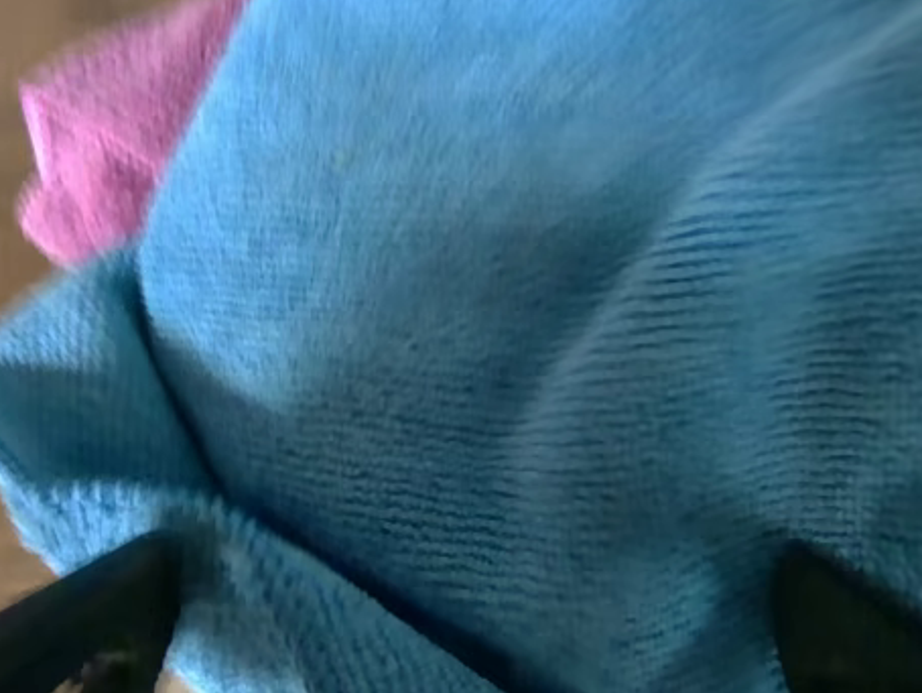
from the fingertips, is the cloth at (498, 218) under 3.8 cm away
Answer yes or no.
No
